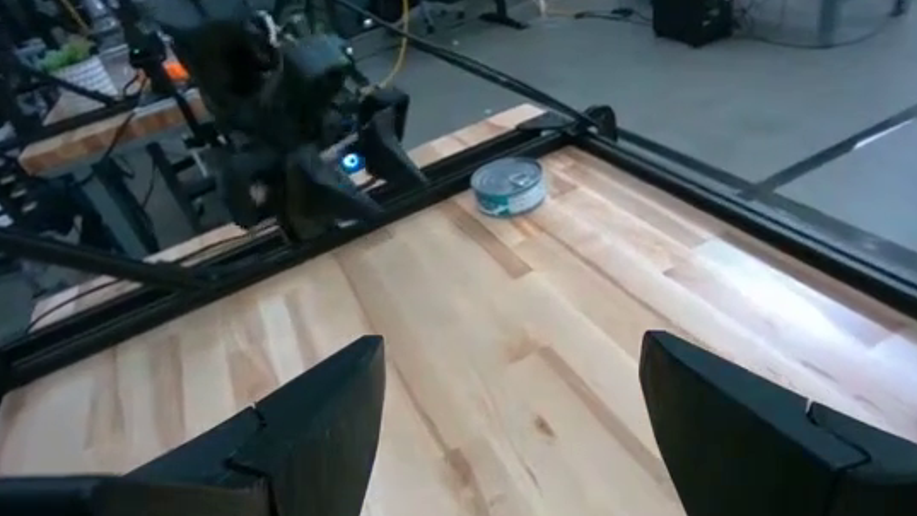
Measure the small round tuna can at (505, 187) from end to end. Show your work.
Actual size ≈ 8.0 cm
Opposite edges: (477, 197), (543, 175)
Apparent size = sqrt((543 - 477)^2 + (197 - 175)^2) = 70 px
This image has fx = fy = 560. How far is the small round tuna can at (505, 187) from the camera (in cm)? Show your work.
Depth = focal length * actual size / apparent size = 560 * 8.0 / 70 = 64.0 cm
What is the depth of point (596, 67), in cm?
341.1
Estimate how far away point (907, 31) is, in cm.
283.2
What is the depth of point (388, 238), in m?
0.67
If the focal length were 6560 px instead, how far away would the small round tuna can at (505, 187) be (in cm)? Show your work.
Depth = focal length * actual size / apparent size = 6560 * 8.0 / 70 = 749.7 cm
